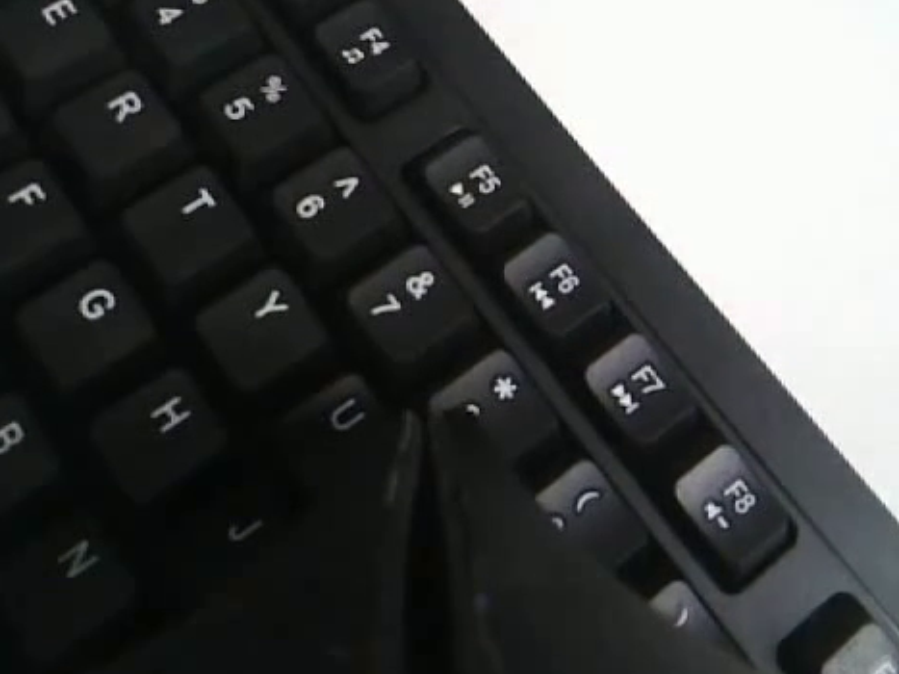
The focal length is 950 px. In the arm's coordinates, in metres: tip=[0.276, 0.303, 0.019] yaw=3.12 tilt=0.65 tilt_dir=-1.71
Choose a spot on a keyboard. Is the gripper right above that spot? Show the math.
Keyboard: at (178, 189)
Going straight down, the gripper lands at: (419, 529)
Offset right in the picture ≈ -0.035 m
Offset up in the picture ≈ 0.047 m
Picture right, in the arm's axes = (cos(yaw), sin(yaw)) = (cos(3.12), sin(3.12)) = (-1.000, 0.022)
Picture up, in the arm's axes = (-sin(yaw), cos(yaw)) = (-0.022, -1.000)
Move = offset right × picture right + offset up × picture up = -0.035 × (-1.000, 0.022) + 0.047 × (-0.022, -1.000) = (0.034, -0.048) m
Target = tip + move = (0.276, 0.303) + (0.034, -0.048) = (0.310, 0.255) m
Length of the move = √(0.034² + (-0.048)²) = 0.059 m
Lined up (within 0.02 m)? 0.059 ≥ 0.02, so no
